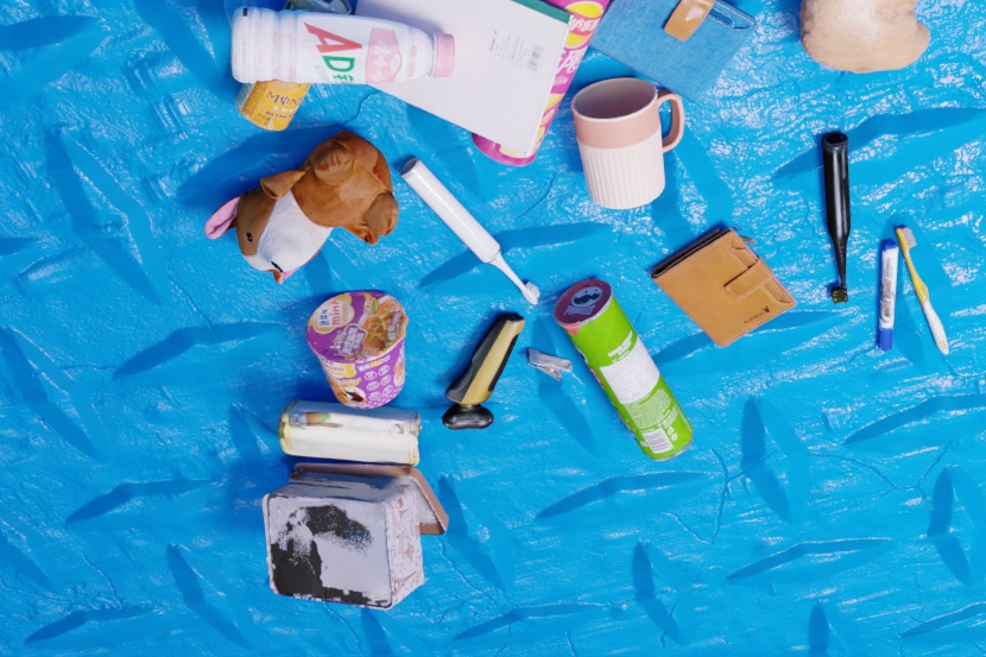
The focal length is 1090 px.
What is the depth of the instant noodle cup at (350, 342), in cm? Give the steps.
Opposite edges: (358, 290), (358, 408)
Real span across the line of sight ≈ 13.3 cm
Span in the image = 408 − 290 = 118 px
Distance from the camera = focal length × real span / span in the image = 1090 × 13.3 / 118 = 122.9 cm
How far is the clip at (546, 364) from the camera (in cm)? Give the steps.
Opposite edges: (526, 354), (571, 369)
Real span across the line of sight ≈ 5.5 cm
Span in the image = √((571 − 526)² + (369 − 354)²) = 47 px
Distance from the camera = focal length × real span / span in the image = 1090 × 5.5 / 47 = 127.6 cm
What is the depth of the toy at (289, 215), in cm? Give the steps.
Opposite edges: (210, 238), (369, 141)
Real span across the line of sight ≈ 19.2 cm
Span in the image = √((369 − 210)² + (238 − 141)²) = 186 px
Distance from the camera = focal length × real span / span in the image = 1090 × 19.2 / 186 = 112.5 cm
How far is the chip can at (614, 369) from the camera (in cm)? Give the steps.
Opposite edges: (571, 285), (682, 451)
Real span across the line of sight ≈ 22.8 cm
Span in the image = √((682 − 571)² + (451 − 285)²) = 200 px
Distance from the camera = focal length × real span / span in the image = 1090 × 22.8 / 200 = 124.3 cm
